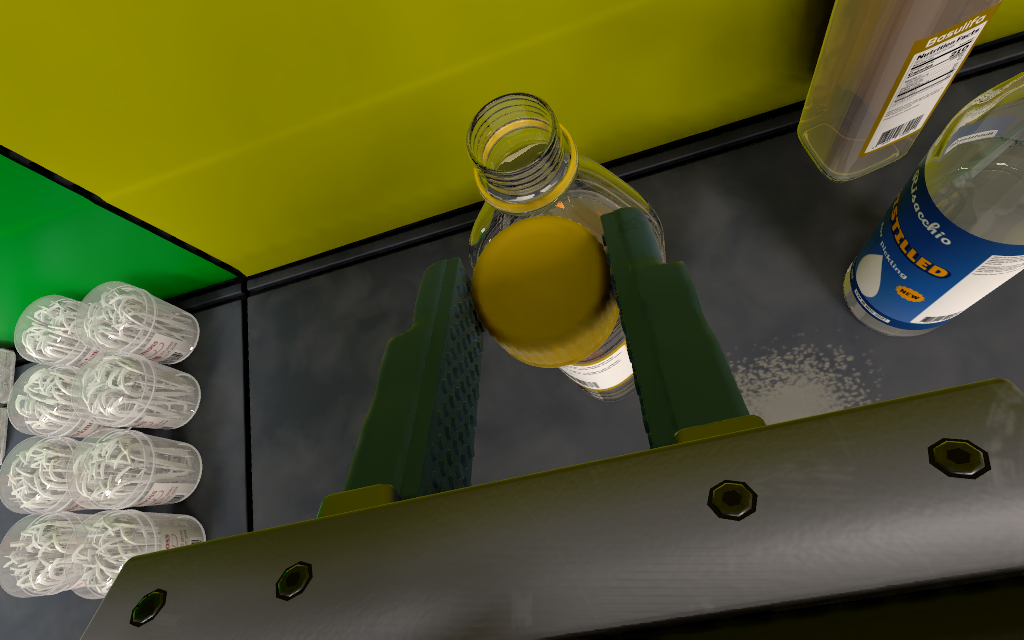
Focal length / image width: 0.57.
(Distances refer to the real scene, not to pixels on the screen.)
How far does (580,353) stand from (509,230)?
0.118ft

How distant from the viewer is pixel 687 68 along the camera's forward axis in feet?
1.306

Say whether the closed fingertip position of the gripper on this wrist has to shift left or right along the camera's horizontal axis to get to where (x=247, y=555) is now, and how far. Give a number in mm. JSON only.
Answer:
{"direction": "left", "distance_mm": 41}

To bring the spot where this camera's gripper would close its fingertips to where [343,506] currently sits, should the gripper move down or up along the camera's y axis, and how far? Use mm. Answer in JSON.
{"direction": "down", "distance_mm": 42}

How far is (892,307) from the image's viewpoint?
35.0cm

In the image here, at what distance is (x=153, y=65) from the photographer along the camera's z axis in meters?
0.322

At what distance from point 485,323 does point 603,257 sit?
33 mm

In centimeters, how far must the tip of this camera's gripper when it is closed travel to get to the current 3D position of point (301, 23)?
24.5

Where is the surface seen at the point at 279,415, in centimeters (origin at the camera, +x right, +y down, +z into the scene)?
(-19.7, 8.1, 50.1)

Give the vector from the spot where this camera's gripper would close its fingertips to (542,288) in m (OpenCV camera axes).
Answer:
(0.000, 0.006, -0.010)

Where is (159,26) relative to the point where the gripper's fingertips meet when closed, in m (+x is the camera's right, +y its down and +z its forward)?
(-0.186, -0.135, 0.147)

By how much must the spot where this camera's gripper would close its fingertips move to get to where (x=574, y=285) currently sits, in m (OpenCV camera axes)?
(0.008, 0.005, -0.012)

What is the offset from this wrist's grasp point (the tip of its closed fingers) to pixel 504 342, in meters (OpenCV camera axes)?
(-0.009, 0.019, -0.010)

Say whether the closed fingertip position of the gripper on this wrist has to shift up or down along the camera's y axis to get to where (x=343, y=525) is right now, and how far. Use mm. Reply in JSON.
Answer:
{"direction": "down", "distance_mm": 39}

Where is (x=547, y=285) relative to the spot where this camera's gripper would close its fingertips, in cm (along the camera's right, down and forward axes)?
(0.2, 0.5, -1.0)

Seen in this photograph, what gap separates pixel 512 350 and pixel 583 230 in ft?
0.113

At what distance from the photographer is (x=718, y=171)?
0.458m

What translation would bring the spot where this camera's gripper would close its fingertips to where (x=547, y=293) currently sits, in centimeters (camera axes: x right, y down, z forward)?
(0.2, 0.7, -1.0)

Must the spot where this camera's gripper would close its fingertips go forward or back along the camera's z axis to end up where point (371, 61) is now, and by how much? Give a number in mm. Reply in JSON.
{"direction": "forward", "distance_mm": 192}

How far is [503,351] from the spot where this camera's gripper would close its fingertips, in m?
0.312
